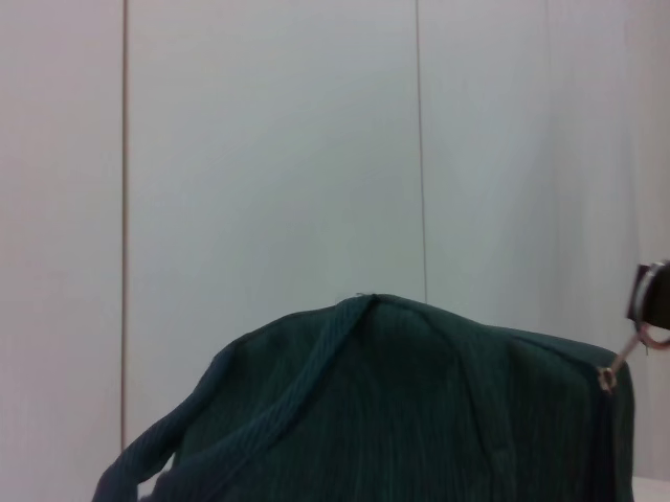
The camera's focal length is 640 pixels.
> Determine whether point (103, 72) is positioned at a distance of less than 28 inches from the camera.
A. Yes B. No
A. Yes
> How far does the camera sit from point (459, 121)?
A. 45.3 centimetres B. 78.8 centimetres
B. 78.8 centimetres
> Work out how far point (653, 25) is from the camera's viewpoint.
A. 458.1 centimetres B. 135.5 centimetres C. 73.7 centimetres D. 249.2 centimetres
B. 135.5 centimetres
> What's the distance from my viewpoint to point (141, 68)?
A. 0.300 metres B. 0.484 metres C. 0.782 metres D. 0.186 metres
B. 0.484 metres
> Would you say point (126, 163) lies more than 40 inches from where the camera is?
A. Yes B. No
B. No
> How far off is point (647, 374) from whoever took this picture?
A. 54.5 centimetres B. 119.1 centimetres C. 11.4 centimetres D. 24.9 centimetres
B. 119.1 centimetres
